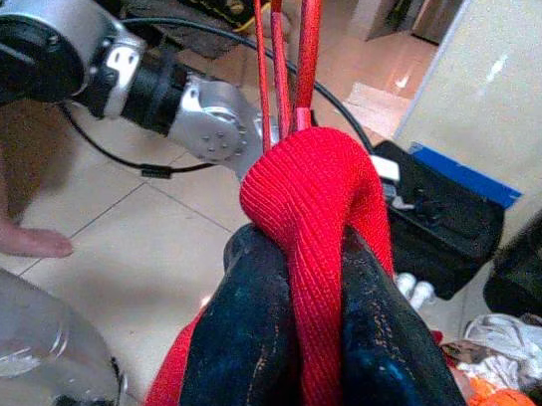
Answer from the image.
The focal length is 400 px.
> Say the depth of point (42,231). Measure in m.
Looks like 1.108 m.
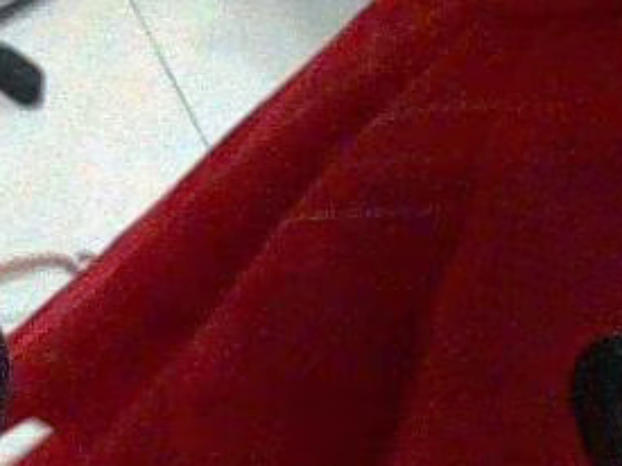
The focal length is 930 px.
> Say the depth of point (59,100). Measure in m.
Looks like 1.047 m.
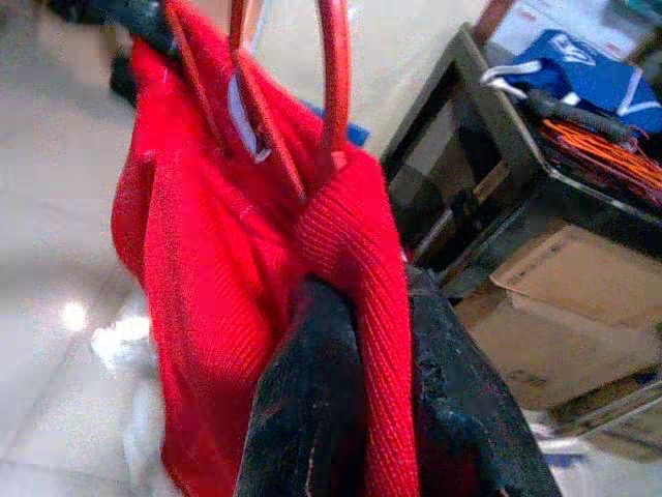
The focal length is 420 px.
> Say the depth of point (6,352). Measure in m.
Looks like 0.812 m.
